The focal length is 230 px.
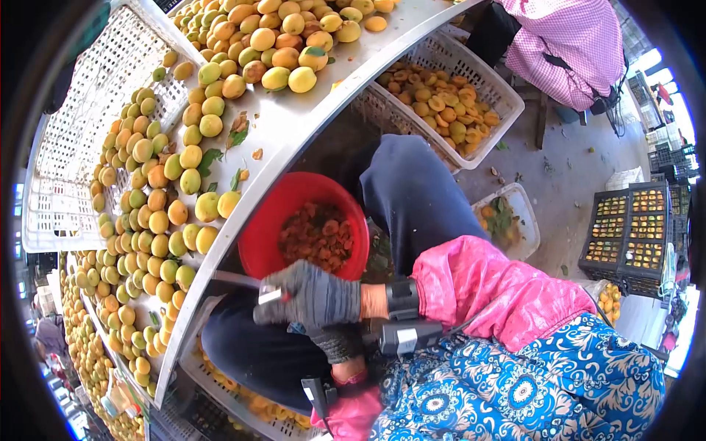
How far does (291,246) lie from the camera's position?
0.658m

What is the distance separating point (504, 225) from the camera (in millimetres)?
724

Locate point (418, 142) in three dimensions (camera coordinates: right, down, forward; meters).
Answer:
(0.072, -0.117, 0.264)

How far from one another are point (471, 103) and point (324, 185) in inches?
19.36

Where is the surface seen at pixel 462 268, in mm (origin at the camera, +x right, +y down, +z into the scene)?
(121, 41, 252)

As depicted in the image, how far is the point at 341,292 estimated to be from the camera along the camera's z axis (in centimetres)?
24.6

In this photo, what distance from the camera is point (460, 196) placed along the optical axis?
0.274 metres

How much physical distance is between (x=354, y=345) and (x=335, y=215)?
0.429 metres

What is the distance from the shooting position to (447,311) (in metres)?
0.229

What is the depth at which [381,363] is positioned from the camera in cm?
33.2

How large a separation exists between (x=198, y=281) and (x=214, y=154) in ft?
0.733

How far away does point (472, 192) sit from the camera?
0.724 m

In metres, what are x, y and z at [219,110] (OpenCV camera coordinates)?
(-0.262, -0.228, 0.310)

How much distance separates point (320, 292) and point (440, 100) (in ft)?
1.927

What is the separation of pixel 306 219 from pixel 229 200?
0.366m

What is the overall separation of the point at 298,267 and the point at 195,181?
10.36 inches

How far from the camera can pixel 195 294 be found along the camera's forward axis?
27.5cm

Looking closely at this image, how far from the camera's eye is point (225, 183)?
0.330 meters
